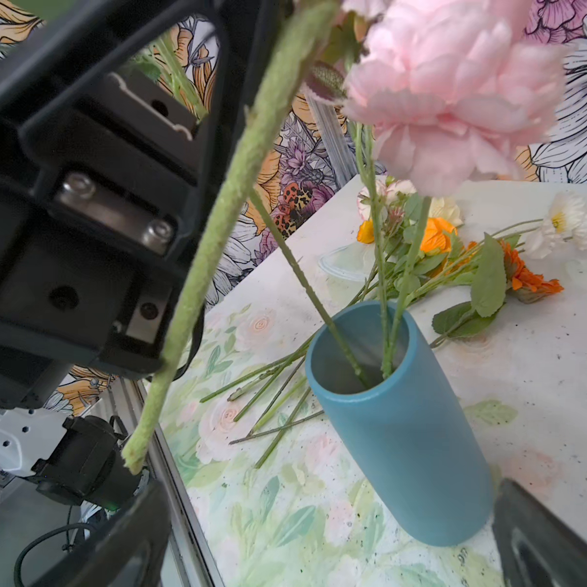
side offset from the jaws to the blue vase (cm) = right by 4
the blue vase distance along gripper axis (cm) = 7
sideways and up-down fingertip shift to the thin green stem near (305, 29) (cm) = left by 0, up by 10
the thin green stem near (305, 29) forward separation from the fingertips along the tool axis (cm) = 2
